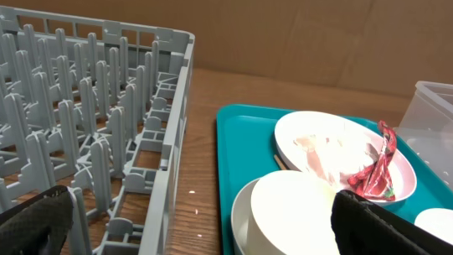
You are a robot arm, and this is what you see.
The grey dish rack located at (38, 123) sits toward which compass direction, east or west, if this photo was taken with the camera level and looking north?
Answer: West.
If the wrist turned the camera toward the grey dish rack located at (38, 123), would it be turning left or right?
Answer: Left.
